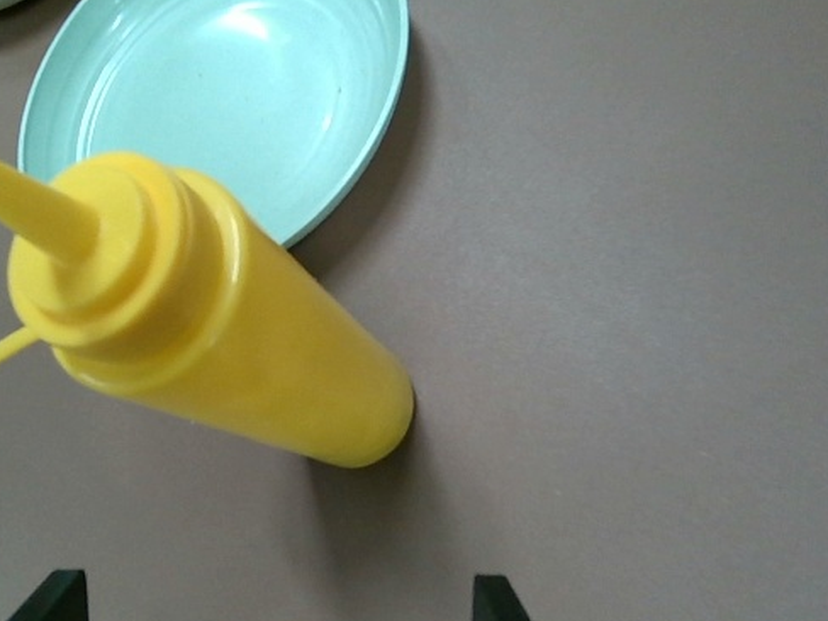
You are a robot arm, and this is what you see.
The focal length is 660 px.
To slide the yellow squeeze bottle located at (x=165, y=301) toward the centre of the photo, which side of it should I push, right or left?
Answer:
Left
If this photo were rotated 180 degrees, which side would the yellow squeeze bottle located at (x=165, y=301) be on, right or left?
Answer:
Right
